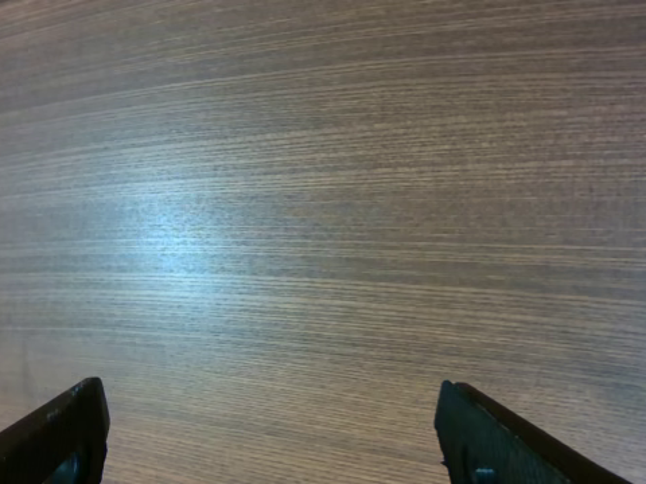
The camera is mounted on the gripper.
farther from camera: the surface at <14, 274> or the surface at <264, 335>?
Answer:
the surface at <14, 274>
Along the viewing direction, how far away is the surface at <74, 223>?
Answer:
about 12.5 inches
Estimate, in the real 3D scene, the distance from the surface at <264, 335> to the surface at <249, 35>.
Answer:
about 7.8 inches
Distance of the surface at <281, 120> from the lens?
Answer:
about 10.9 inches
